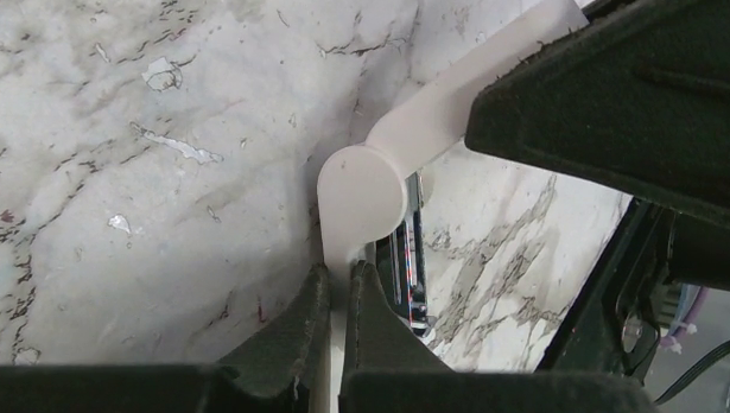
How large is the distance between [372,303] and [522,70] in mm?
59

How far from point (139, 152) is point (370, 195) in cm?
5.8

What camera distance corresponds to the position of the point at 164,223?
4.84 inches

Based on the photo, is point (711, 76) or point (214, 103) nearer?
point (711, 76)

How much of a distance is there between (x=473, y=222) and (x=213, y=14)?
130 millimetres

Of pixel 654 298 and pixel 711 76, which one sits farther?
pixel 654 298

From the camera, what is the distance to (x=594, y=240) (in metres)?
0.300

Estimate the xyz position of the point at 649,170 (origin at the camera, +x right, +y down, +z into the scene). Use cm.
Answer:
(5.8, -0.7, 10.3)

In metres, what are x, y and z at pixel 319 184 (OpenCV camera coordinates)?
(-0.012, -0.006, 0.140)

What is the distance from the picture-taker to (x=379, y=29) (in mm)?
164

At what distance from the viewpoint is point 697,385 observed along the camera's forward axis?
49.6 cm

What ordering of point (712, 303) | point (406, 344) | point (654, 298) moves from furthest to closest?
point (712, 303), point (654, 298), point (406, 344)

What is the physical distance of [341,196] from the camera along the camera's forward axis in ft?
0.456

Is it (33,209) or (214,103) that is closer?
(33,209)

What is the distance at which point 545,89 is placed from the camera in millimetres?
106

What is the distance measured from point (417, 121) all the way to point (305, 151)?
0.036 meters

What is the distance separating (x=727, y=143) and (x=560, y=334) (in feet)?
0.691

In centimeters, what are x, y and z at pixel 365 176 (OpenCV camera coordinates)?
(0.0, -0.8, 13.7)

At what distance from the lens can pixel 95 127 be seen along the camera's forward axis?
0.110 meters

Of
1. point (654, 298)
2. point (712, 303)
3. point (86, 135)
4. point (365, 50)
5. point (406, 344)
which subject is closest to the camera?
point (406, 344)

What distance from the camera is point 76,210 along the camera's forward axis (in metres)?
0.109

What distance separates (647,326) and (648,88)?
317mm

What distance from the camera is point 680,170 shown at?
0.332ft
